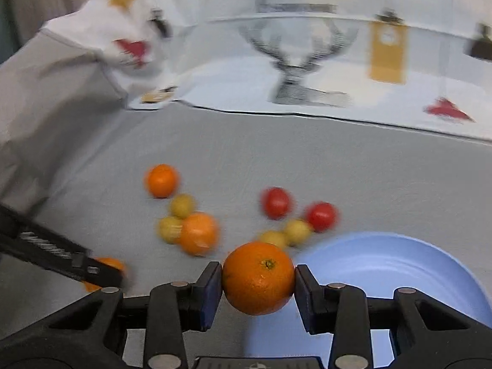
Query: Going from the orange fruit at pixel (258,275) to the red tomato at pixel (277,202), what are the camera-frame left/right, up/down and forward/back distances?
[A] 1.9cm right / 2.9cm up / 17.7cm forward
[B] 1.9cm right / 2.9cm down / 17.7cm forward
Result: A
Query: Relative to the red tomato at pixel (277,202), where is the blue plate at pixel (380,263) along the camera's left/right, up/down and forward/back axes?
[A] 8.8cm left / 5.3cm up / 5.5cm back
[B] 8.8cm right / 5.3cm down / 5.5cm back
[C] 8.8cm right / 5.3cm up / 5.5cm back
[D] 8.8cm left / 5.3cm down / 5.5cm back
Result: B
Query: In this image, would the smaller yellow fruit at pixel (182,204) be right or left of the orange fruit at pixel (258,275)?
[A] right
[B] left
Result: B
